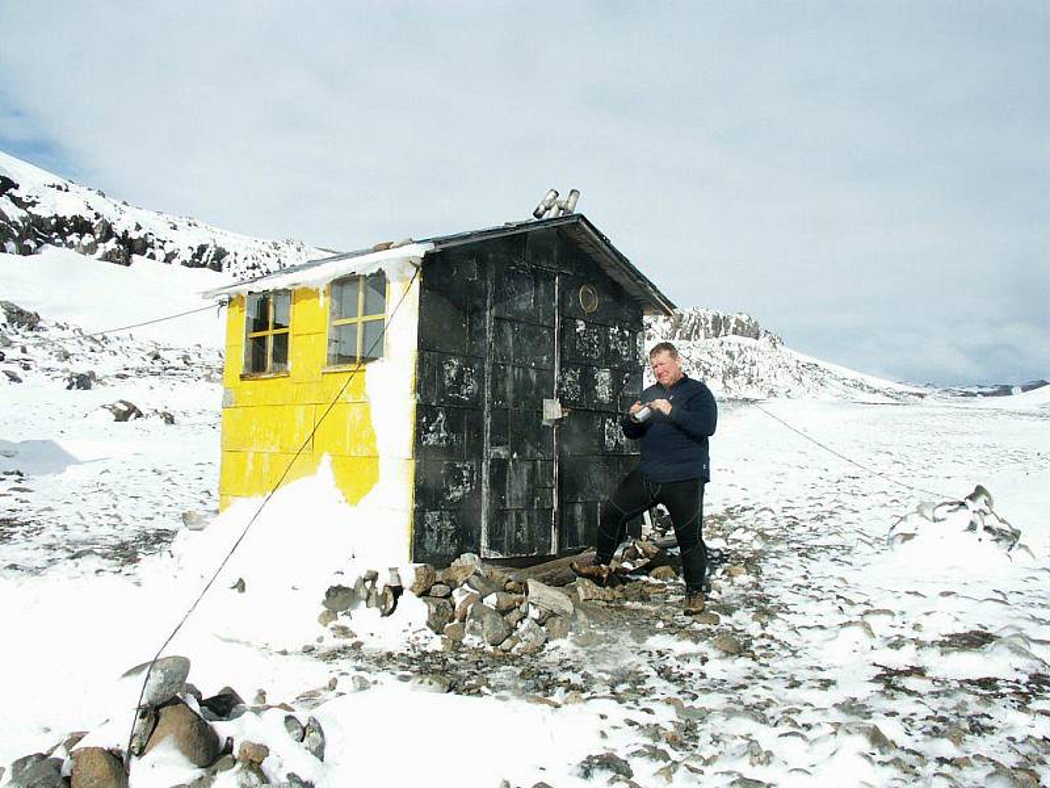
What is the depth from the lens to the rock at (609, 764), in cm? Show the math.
Opposite edges: (578, 765), (630, 766)
True size parallel to the image plane ≈ 27.6 cm
Size in pixels = √((630 - 578)² + (766 - 765)²) = 52 px
Focal length ≈ 760 px
Distance from the camera = focal length × true size / size in pixels = 760 × 27.6 / 52 = 403.4 cm
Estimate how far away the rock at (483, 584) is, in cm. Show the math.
Opposite edges: (469, 576), (496, 592)
True size parallel to the image plane ≈ 28.4 cm
Size in pixels = √((496 - 469)² + (592 - 576)²) = 31 px
Distance from the camera = focal length × true size / size in pixels = 760 × 28.4 / 31 = 696.3 cm
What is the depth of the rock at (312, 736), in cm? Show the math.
Opposite edges: (309, 716), (321, 761)
True size parallel to the image plane ≈ 25.1 cm
Size in pixels = √((321 - 309)² + (761 - 716)²) = 47 px
Distance from the camera = focal length × true size / size in pixels = 760 × 25.1 / 47 = 405.9 cm
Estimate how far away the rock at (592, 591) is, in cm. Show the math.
Opposite edges: (576, 590), (615, 592)
True size parallel to the image plane ≈ 38.2 cm
Size in pixels = √((615 - 576)² + (592 - 590)²) = 39 px
Distance from the camera = focal length × true size / size in pixels = 760 × 38.2 / 39 = 744.4 cm
